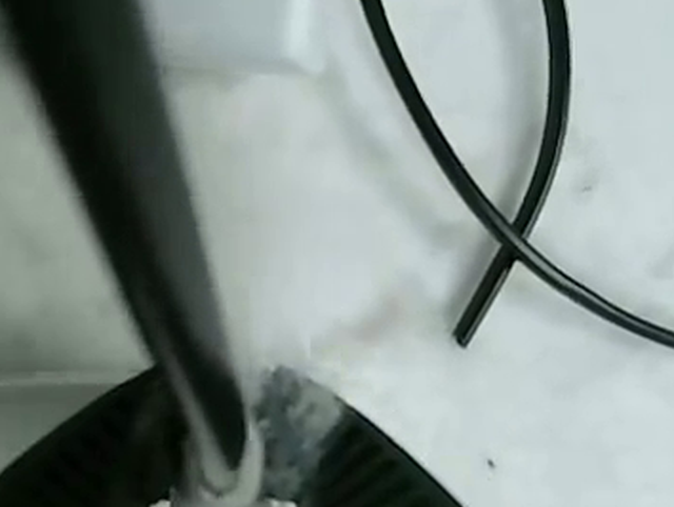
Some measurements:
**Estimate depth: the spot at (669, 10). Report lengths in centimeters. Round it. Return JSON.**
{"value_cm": 15}

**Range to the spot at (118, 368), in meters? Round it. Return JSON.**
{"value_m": 0.13}

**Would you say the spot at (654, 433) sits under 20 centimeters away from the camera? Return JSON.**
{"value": true}

